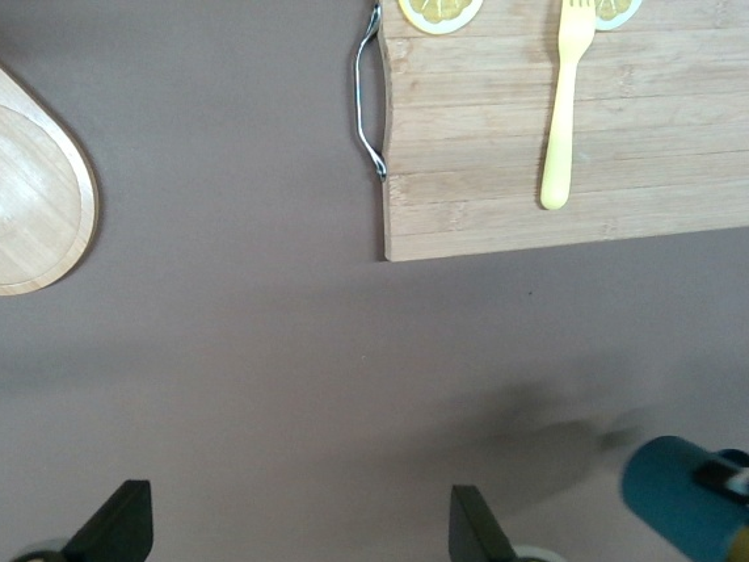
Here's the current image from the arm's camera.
### For the gripper to line itself up with the fork seen at (555, 193), does it need to move left or right?
A: left
B: right
B

### Tell me if the rectangular wooden cutting board seen at (663, 79) is on the right or left side of the gripper as shown in the photo.
A: right
B: left
A

### As the frame is displayed, does the fork seen at (555, 193) sit down or up from the rectangular wooden cutting board seen at (663, 79)?
A: up
B: down
B

